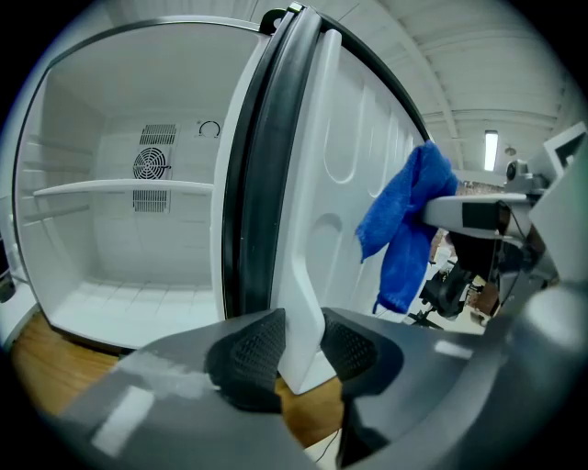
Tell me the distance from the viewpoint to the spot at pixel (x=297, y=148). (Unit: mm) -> about 79mm
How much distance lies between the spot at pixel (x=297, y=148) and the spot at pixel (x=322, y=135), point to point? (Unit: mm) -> about 21mm
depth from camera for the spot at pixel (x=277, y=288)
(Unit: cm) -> about 10.5cm
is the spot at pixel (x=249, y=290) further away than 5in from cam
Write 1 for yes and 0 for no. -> 0
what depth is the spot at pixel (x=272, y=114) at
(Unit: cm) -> about 6.5cm
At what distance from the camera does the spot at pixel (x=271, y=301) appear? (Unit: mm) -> about 119mm
